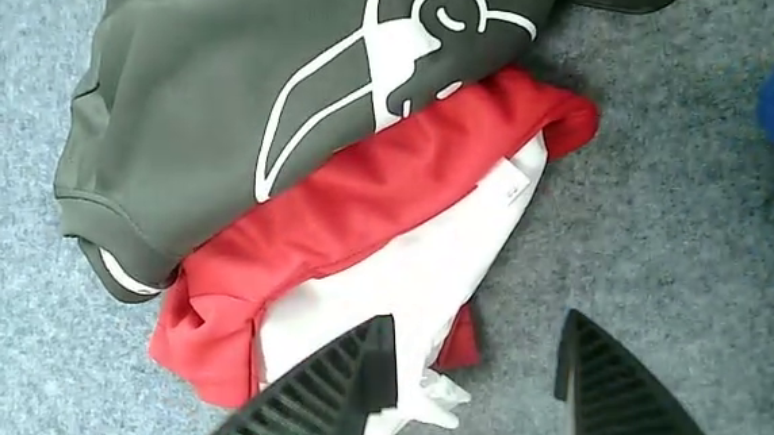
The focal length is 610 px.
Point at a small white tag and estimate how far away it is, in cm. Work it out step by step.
Position in the image: (504, 181)
Endpoints: (490, 170), (517, 195)
Span in the image = sqrt((517 - 490)^2 + (195 - 170)^2) = 37 px
Actual span: about 1.4 cm
Depth = focal length * actual span / span in the image = 610 * 1.4 / 37 = 23.1 cm
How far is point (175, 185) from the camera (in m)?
0.238
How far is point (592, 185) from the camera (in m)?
0.274
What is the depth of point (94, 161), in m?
0.259
